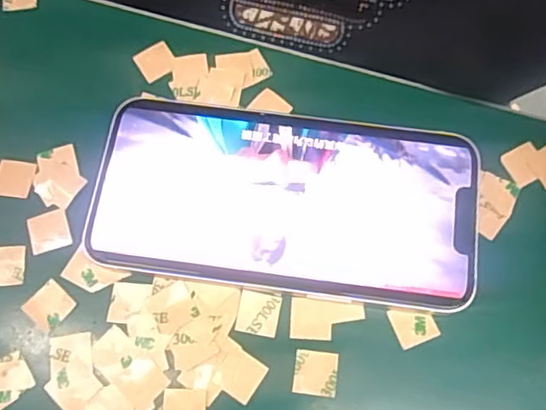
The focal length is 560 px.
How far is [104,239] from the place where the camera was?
0.213 meters

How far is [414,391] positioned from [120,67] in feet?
0.579

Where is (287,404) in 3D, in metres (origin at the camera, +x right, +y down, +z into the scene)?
(0.005, 0.070, 0.199)

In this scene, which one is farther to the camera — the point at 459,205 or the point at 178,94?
the point at 178,94

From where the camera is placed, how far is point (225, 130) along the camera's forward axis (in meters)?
0.225

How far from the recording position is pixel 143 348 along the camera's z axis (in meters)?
0.205

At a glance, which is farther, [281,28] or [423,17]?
[281,28]

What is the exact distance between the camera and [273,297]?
21.1 cm

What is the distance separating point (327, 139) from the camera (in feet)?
0.729

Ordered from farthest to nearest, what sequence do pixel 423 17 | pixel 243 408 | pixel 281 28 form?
pixel 281 28, pixel 423 17, pixel 243 408

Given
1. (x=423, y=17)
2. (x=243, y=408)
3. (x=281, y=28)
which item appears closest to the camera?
(x=243, y=408)

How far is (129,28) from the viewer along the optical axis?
0.249 m

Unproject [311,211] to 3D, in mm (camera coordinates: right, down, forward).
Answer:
(15, 3, 214)

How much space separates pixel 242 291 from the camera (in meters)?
0.211

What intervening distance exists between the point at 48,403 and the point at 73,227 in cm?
6.4

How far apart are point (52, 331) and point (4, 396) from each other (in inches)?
1.04

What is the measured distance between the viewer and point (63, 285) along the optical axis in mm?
214

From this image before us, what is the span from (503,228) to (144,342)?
5.64 inches

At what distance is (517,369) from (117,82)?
195mm

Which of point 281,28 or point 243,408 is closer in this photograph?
point 243,408

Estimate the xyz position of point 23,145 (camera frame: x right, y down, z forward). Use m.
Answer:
(-0.102, -0.024, 0.234)

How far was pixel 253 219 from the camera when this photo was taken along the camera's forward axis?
0.214 m

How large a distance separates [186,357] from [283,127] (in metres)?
0.095
